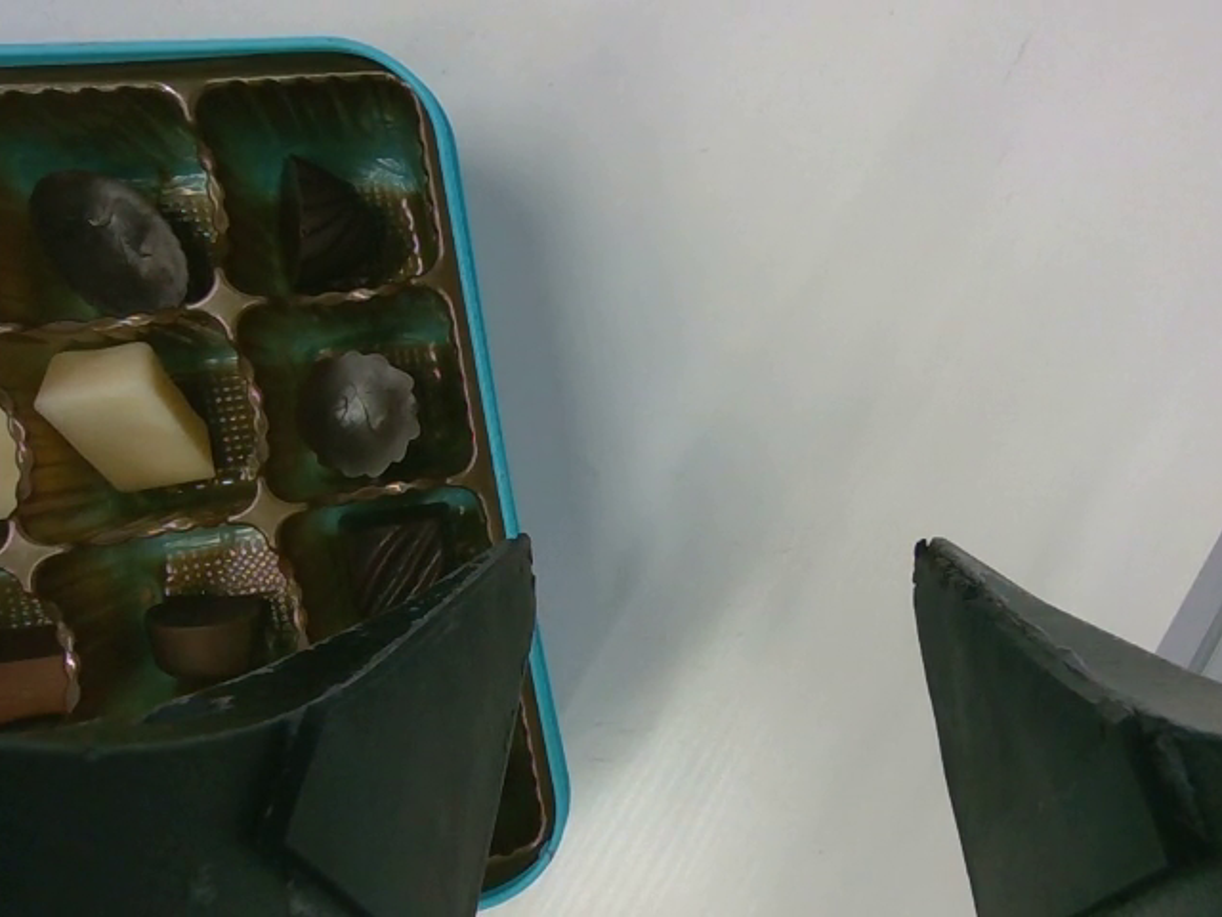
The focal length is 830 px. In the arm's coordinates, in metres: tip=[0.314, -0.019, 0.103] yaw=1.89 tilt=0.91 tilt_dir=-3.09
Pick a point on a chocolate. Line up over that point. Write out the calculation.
Chocolate: pixel (107, 239)
Where the gripper would land: (619, 511)
Gap right in the picture ~ -0.113 m
Gap up in the picture ~ 0.063 m
Picture right, in the arm's axes = (cos(yaw), sin(yaw)) = (cos(1.89), sin(1.89)) = (-0.314, 0.949)
Picture up, in the arm's axes = (-sin(yaw), cos(yaw)) = (-0.949, -0.314)
Move = gap right * picture right + gap up * picture up = -0.113 * (-0.314, 0.949) + 0.063 * (-0.949, -0.314) = (-0.024, -0.127) m
Target = tip + move = (0.314, -0.019) + (-0.024, -0.127) = (0.290, -0.146) m
Length of the move = sqrt((-0.024)**2 + (-0.127)**2) = 0.129 m
Lined up before moving (within 0.02 m)? 0.129 >= 0.02, so no
